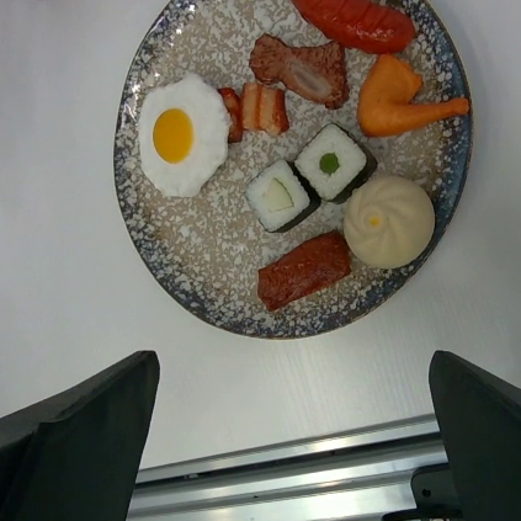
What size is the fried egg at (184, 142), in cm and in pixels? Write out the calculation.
Real size ≈ 8.5 cm
Opposite edges: (184, 78), (184, 196)
Apparent size = 196 - 78 = 118 px
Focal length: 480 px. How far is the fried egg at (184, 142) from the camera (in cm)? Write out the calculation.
Distance from the camera = focal length · real size / apparent size = 480 · 8.5 / 118 = 34.6 cm
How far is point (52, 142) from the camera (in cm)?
43.4
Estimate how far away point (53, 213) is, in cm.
44.2
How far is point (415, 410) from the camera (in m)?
0.349
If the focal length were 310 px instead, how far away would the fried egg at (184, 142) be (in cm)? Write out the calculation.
Distance from the camera = focal length · real size / apparent size = 310 · 8.5 / 118 = 22.3 cm
